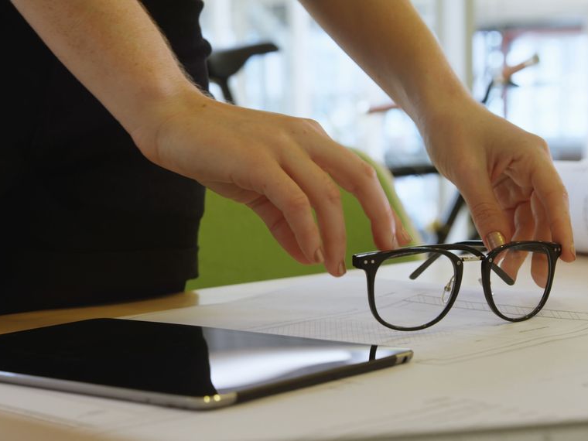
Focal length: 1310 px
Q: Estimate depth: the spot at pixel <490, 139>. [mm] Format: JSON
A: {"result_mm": 977}
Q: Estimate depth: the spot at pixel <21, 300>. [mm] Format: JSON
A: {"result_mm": 1018}
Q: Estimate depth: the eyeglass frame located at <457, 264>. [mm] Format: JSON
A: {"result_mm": 873}
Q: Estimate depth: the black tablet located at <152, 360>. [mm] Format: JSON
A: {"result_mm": 687}
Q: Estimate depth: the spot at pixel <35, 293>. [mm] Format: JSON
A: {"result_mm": 1016}
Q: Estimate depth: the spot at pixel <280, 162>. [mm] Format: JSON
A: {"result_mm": 784}
